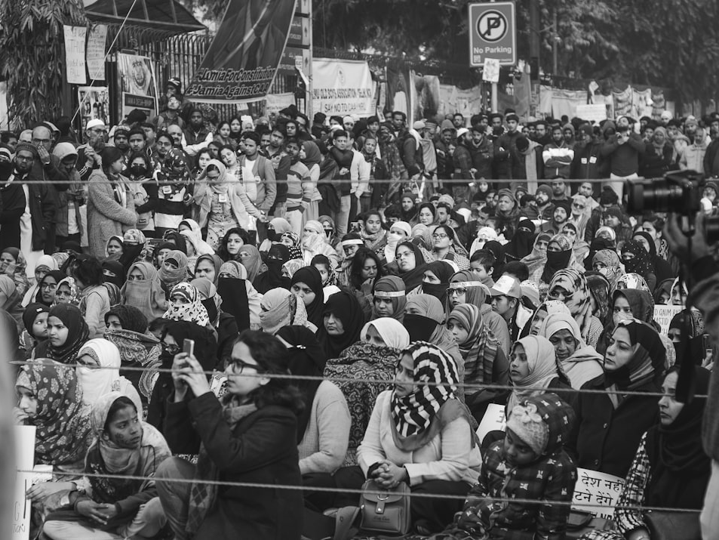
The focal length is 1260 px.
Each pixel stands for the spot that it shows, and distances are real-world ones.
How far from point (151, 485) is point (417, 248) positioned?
487 centimetres

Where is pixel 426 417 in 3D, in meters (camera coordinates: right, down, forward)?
(0.27, 0.60, 5.16)

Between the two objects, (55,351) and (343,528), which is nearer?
(343,528)

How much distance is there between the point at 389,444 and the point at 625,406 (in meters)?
0.98

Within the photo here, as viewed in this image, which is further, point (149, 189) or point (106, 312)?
point (149, 189)

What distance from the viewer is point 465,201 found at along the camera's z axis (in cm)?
1499

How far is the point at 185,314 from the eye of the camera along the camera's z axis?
716cm

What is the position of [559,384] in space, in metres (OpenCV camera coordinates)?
(0.93, 0.53, 5.87)

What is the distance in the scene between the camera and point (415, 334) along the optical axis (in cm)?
730

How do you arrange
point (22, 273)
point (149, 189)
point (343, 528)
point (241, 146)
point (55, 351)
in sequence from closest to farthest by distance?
point (343, 528) < point (55, 351) < point (22, 273) < point (149, 189) < point (241, 146)

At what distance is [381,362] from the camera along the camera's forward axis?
5945 mm

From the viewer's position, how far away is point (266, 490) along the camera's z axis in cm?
429

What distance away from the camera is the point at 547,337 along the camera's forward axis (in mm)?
6590

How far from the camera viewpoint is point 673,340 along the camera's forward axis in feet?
22.6

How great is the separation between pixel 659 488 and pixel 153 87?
43.2 ft

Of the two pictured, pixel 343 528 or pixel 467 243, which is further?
pixel 467 243

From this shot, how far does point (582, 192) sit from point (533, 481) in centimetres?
929

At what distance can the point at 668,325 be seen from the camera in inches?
296

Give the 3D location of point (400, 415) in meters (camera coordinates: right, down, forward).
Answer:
(0.17, 0.60, 5.21)

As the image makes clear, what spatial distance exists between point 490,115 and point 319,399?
1373 cm

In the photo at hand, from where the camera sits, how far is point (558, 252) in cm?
1013

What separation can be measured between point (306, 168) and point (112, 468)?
353 inches

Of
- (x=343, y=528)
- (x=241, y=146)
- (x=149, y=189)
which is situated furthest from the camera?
(x=241, y=146)
